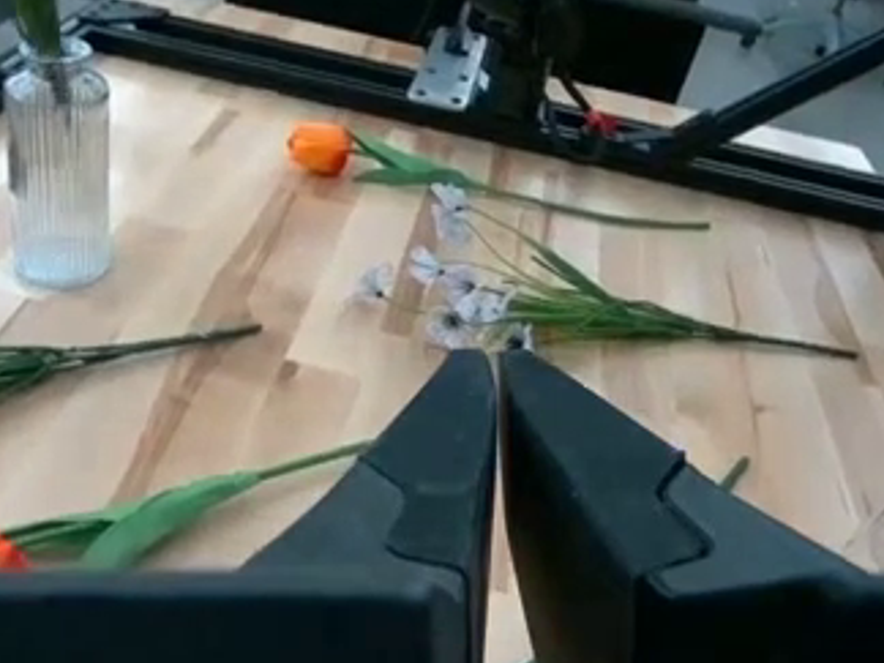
[request] Poking the small vase at <55, 96> so it moves toward the image's vertical centre line: right or left side?
[reply] left
[request] Say someone nudges the small vase at <55, 96> straight toward the middle of the picture. Would it slide right or left?
[reply] right
